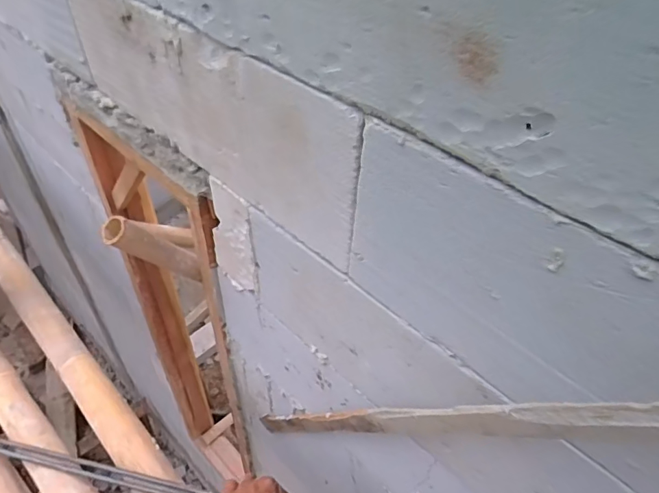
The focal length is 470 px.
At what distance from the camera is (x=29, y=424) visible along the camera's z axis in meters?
0.700

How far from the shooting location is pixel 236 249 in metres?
0.696

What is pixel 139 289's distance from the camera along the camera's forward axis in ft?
4.208

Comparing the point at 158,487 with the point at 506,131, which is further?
the point at 158,487

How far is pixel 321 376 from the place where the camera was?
27.84 inches

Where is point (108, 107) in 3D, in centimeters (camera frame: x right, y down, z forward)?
(-37.3, -23.4, 79.2)

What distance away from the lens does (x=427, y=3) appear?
29.4cm

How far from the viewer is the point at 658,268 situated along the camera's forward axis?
26.7 centimetres

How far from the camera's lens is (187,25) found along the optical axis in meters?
0.507

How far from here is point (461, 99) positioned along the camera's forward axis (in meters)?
0.310

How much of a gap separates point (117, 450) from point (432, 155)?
0.628m

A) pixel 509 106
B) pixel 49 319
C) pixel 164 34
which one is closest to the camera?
pixel 509 106

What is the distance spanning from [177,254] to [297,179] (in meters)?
0.397

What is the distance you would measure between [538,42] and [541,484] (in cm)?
40.0

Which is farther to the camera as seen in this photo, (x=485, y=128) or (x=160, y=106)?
(x=160, y=106)

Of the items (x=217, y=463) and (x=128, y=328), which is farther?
(x=128, y=328)

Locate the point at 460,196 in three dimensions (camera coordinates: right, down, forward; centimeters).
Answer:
(9.8, -3.8, 35.1)

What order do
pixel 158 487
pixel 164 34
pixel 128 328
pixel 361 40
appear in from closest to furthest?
pixel 361 40 < pixel 164 34 < pixel 158 487 < pixel 128 328

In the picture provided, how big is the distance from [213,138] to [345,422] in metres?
0.436

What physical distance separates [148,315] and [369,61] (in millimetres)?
1190

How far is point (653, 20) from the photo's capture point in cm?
21.8

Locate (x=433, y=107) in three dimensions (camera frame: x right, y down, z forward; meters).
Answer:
(0.073, -0.098, 0.328)

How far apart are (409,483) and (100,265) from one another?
153.0 cm
